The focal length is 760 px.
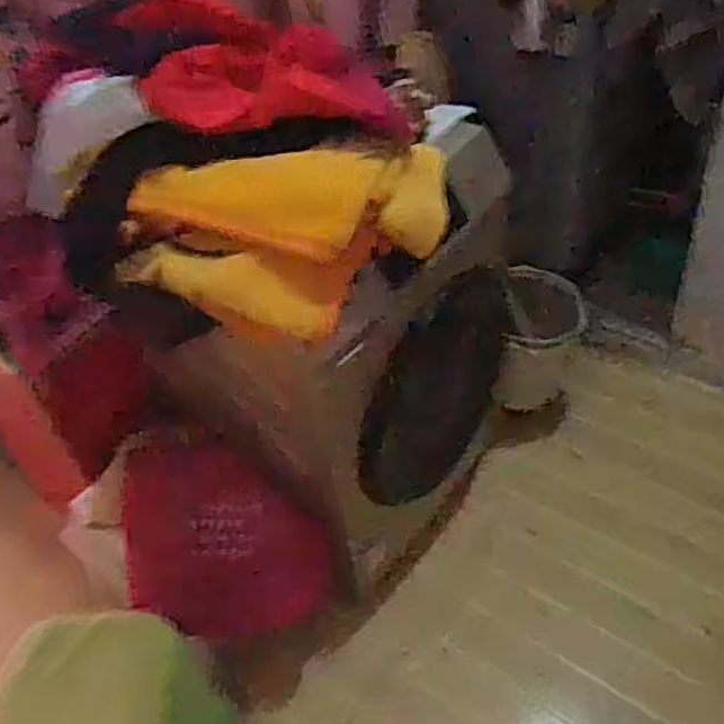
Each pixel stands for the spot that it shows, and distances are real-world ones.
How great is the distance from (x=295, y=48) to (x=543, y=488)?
1.023 meters

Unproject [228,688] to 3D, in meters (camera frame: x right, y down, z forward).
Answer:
(-0.245, 0.596, 1.410)

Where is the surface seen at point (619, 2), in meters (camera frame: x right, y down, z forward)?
(0.507, -0.706, 1.474)

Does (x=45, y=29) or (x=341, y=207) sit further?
(x=45, y=29)

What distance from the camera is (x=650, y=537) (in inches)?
63.04

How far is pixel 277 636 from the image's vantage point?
57.68 inches

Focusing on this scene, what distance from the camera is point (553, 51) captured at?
1.582 m

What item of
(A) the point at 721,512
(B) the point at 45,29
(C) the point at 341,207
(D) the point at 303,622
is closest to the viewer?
(C) the point at 341,207

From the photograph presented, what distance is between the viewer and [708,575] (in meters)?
1.569

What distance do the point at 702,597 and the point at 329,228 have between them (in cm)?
108.9

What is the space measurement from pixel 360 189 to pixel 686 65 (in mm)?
823

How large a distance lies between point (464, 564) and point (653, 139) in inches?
38.10

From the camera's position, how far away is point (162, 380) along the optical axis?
1.354 meters

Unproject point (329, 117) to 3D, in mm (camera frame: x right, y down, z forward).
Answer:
(-49, -369, 1135)

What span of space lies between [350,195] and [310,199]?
57mm

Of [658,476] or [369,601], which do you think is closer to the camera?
[369,601]

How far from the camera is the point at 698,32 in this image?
141.1cm

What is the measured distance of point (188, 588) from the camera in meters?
1.401

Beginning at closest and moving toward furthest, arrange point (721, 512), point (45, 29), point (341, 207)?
point (341, 207), point (45, 29), point (721, 512)

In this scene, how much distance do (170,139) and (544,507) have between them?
1046 millimetres

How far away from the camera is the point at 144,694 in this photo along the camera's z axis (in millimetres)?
1362

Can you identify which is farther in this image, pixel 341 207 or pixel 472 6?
pixel 472 6

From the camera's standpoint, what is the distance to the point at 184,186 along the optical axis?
1022 millimetres
